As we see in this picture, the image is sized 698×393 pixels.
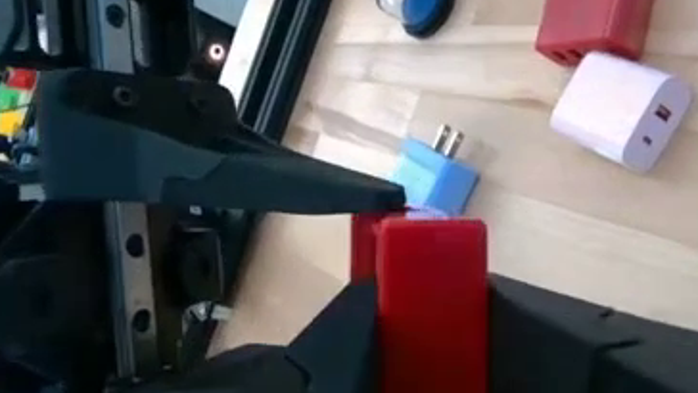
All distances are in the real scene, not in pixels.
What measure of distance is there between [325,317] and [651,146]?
226 millimetres

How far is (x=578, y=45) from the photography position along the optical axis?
0.291 metres

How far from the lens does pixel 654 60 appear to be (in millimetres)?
284

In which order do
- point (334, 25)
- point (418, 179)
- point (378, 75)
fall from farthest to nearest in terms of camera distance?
point (334, 25) → point (378, 75) → point (418, 179)

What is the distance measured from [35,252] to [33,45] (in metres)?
0.051

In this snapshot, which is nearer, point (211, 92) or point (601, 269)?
point (211, 92)

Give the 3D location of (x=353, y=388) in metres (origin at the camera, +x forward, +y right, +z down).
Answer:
(0.064, 0.001, 0.020)

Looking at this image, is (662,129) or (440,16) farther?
(440,16)

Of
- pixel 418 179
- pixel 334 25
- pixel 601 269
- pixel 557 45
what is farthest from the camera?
pixel 334 25

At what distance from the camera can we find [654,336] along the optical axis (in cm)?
6.6

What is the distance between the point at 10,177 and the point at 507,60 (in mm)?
278

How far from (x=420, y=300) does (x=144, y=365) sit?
10.4 cm

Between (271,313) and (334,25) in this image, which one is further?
(334,25)

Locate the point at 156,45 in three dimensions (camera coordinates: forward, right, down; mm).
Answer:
(187, -57, -45)

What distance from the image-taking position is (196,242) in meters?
0.193

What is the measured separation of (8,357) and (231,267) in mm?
399

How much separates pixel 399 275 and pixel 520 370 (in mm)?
21

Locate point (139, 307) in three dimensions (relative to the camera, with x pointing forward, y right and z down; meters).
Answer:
(0.167, -0.056, 0.030)

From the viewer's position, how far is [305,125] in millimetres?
528

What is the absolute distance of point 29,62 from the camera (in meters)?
0.157

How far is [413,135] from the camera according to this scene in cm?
41.1

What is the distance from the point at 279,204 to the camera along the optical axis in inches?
5.24

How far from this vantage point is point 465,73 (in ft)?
1.266
